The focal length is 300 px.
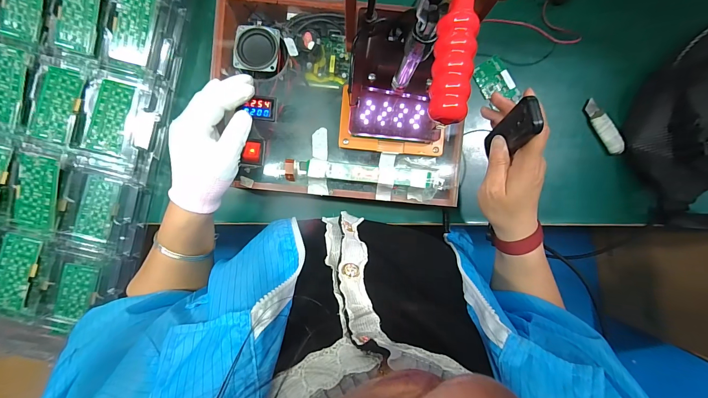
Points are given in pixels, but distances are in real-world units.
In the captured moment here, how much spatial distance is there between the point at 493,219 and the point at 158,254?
38.1 centimetres

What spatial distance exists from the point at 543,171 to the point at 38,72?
2.030 feet

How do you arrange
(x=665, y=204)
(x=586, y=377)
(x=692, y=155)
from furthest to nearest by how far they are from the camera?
(x=665, y=204) → (x=692, y=155) → (x=586, y=377)

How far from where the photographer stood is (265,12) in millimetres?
392

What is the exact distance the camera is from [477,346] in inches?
8.85

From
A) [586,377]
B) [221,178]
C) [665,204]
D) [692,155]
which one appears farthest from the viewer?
[665,204]

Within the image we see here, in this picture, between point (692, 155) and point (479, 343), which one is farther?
point (692, 155)

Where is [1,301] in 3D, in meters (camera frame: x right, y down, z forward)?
(-0.456, 0.133, 0.391)

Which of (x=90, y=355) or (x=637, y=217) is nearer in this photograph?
(x=90, y=355)

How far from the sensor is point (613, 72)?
43.4cm

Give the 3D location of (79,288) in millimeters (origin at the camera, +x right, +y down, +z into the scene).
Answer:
(-378, 123, 415)

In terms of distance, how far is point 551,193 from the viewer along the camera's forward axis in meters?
0.468

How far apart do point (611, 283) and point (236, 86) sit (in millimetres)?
1495

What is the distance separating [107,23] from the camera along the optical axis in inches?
15.40

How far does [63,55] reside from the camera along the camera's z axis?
39.3 cm

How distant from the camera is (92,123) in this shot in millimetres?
390

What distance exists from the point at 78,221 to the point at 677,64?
2.730 ft

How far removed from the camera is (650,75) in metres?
0.428

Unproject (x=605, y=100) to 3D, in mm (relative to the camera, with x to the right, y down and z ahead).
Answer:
(370, -145, 444)

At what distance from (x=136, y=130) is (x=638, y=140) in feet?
2.275

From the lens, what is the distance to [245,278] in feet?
0.838

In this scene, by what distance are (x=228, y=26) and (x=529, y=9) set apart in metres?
0.425

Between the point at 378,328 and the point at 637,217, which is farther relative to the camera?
the point at 637,217
